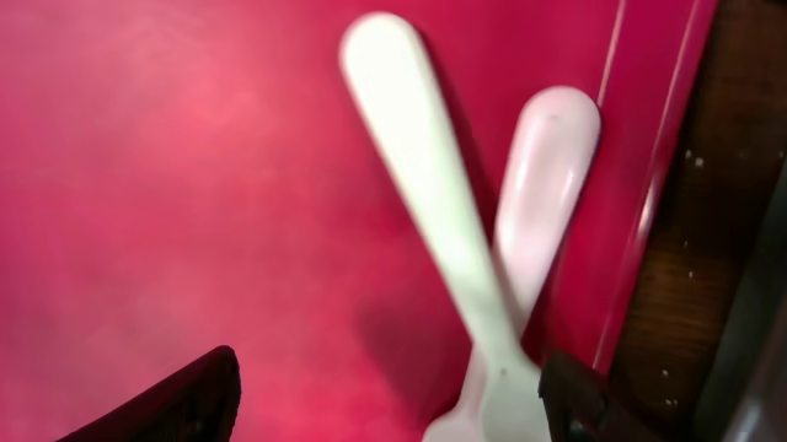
The left/right displacement of the shorter @ [549, 172] relative to the tool tip is 45 mm right.
To point right at the longer @ [423, 184], the image-frame shift for the gripper is up.
The lateral move that lines the hand up with the longer @ [423, 184] is 10 mm right.
In the gripper's forward direction, the gap from the tips to the shorter @ [549, 172] measures 36 mm.
The camera depth at the longer @ [423, 184] is 113 mm.
